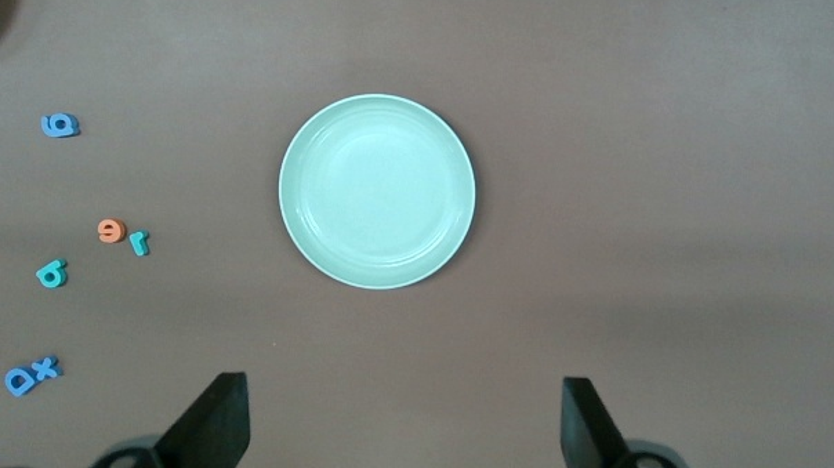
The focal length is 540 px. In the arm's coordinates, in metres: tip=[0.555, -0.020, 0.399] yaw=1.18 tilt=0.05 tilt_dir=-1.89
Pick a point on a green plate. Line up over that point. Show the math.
Green plate: pixel (376, 177)
Spot straight below the gripper: (448, 206)
Error right in the image ~ -0.075 m
Error up in the image ~ 0.031 m
Image right, in the arm's axes = (cos(yaw), sin(yaw)) = (cos(1.18), sin(1.18)) = (0.381, 0.925)
Image up, in the arm's axes = (-sin(yaw), cos(yaw)) = (-0.925, 0.381)
Move = error right * image right + error up * image up = -0.075 * (0.381, 0.925) + 0.031 * (-0.925, 0.381) = (-0.057, -0.058) m
New position = tip + move = (0.555, -0.020) + (-0.057, -0.058) = (0.498, -0.078) m
Length of the move = sqrt((-0.057)**2 + (-0.058)**2) = 0.081 m
Lined up before the move (within 0.02 m)? 0.081 >= 0.02, so no
